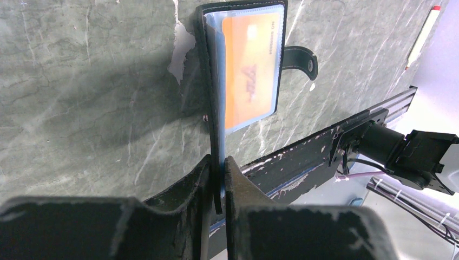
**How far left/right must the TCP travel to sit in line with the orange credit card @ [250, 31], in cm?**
It's 2.1 centimetres to the right.

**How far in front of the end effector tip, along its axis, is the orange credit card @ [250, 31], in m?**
The orange credit card @ [250, 31] is 0.080 metres ahead.

